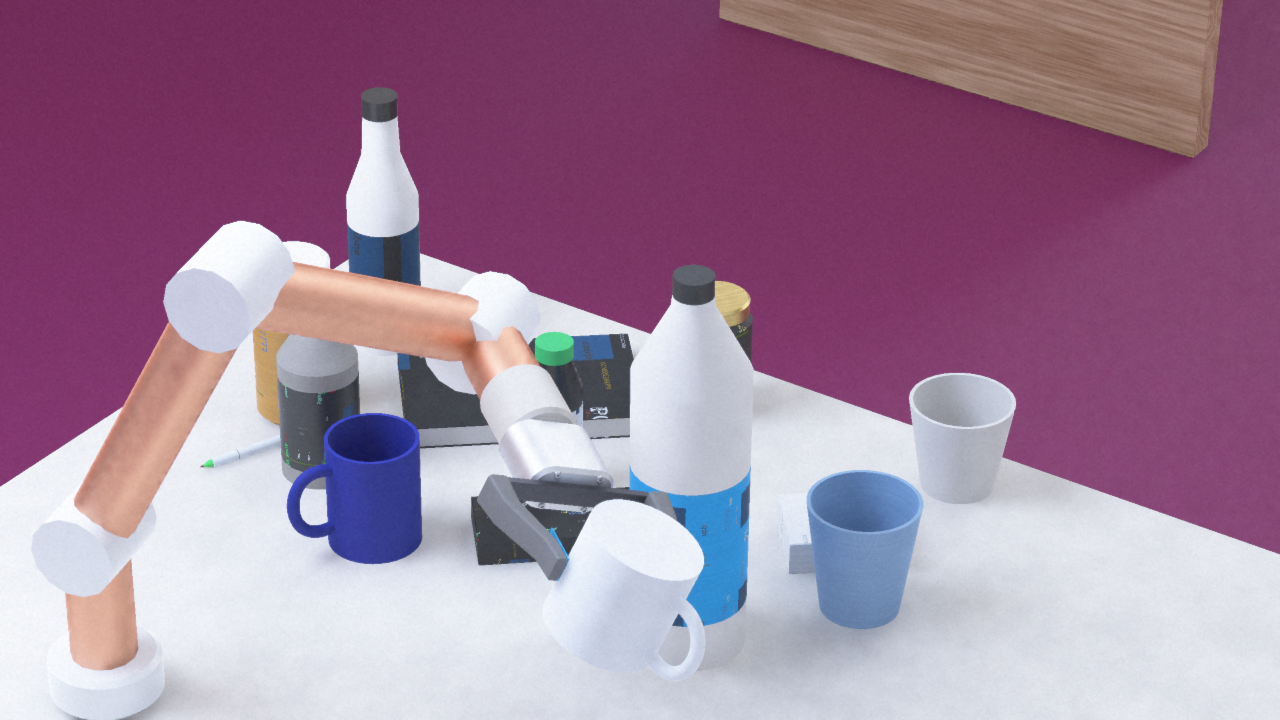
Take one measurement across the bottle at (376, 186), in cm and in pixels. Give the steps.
True size ≈ 5.4 cm
Endpoints: (349, 187), (414, 186)
Size in pixels = √((414 - 349)² + (187 - 186)²) = 65 px
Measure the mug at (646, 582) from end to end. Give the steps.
True size ≈ 11.0 cm
Endpoints: (604, 669), (677, 522)
Size in pixels = √((677 - 604)² + (669 - 522)²) = 164 px
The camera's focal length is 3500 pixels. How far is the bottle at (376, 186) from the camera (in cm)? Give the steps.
Depth = focal length · true size / size in pixels = 3500 · 5.4 / 65 = 290.8 cm
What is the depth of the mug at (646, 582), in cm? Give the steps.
Depth = focal length · true size / size in pixels = 3500 · 11.0 / 164 = 234.8 cm
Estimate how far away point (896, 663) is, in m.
2.589
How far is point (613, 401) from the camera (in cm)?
286.3
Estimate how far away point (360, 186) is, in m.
2.890
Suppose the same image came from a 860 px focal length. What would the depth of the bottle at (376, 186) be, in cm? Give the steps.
Depth = focal length · true size / size in pixels = 860 · 5.4 / 65 = 71.4 cm
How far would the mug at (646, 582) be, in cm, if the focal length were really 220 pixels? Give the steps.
Depth = focal length · true size / size in pixels = 220 · 11.0 / 164 = 14.8 cm
